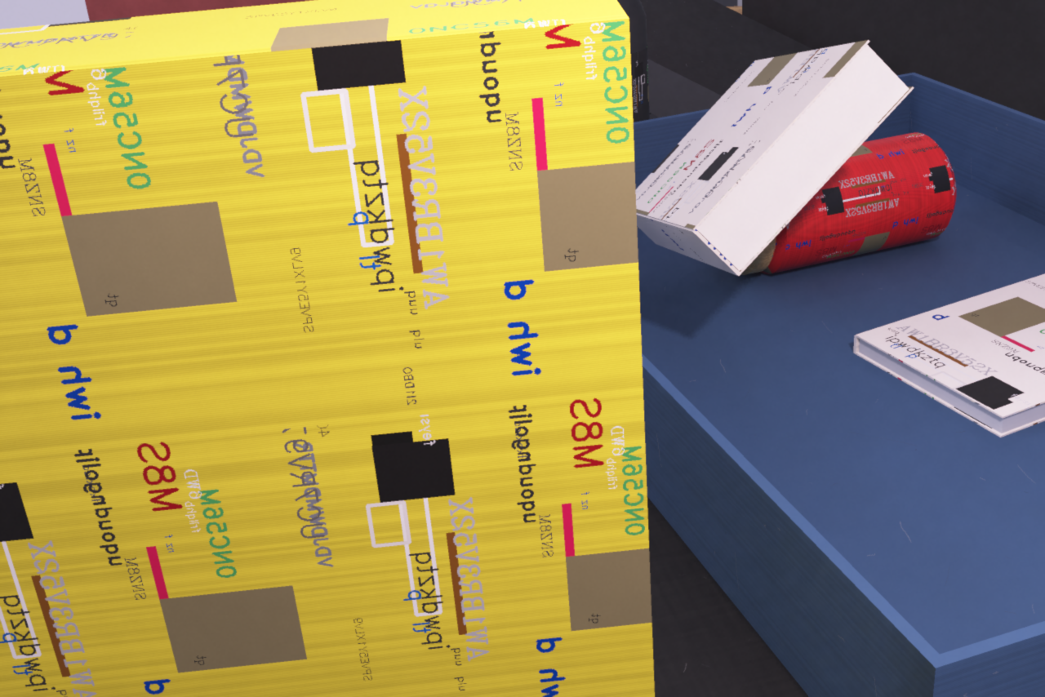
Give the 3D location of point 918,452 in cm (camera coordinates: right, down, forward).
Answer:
(20.5, 5.4, 65.3)

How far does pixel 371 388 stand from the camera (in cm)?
32.1

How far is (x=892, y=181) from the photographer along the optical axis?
0.842 meters

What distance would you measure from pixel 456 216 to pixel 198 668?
15.4 centimetres

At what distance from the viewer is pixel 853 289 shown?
2.739ft

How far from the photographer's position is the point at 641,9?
98.7 cm

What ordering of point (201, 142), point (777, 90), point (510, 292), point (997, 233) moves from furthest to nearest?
point (997, 233) > point (777, 90) > point (510, 292) > point (201, 142)

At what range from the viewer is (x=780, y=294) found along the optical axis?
83.7 cm

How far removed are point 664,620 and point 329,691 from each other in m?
0.225

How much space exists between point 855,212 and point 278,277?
0.602m

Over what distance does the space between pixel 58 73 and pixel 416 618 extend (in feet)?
0.565

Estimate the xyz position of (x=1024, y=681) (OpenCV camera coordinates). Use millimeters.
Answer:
(169, 112, 425)

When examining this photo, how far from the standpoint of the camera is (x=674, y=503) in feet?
1.988

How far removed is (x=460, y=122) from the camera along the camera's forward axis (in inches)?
11.50

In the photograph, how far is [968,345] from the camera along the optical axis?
2.384 ft

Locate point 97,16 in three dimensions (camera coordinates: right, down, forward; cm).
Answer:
(-78.4, -61.2, 233.0)

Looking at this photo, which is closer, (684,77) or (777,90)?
(777,90)

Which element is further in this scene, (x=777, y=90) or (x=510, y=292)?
(x=777, y=90)

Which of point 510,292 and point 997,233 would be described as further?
point 997,233

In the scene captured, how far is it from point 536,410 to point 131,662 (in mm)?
137

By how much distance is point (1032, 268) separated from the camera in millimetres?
842

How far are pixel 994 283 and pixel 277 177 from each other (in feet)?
2.117

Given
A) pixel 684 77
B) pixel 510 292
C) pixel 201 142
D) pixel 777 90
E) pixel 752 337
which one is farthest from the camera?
pixel 684 77
